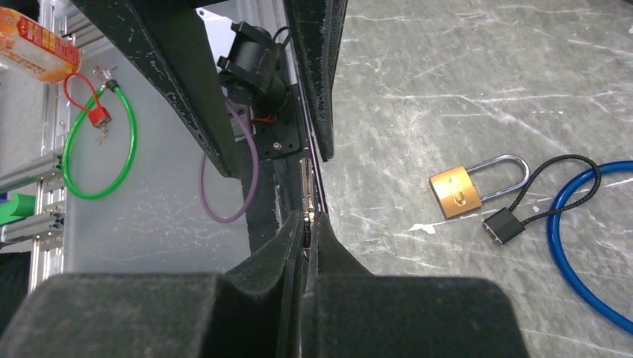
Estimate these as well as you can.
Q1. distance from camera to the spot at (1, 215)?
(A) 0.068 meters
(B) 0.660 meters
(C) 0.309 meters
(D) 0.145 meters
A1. B

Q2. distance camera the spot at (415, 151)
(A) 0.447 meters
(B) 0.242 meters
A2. A

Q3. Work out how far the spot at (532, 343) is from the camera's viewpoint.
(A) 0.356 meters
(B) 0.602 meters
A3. A

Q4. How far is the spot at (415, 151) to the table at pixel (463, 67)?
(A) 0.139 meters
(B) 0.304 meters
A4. A

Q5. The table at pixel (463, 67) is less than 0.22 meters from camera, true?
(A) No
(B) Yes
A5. A

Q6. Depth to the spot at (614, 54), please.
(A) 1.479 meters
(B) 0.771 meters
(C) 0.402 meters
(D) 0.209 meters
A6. C

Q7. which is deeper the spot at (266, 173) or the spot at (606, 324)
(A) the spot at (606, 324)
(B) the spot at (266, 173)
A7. B

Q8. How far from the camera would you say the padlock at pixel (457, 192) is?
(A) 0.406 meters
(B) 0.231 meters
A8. A

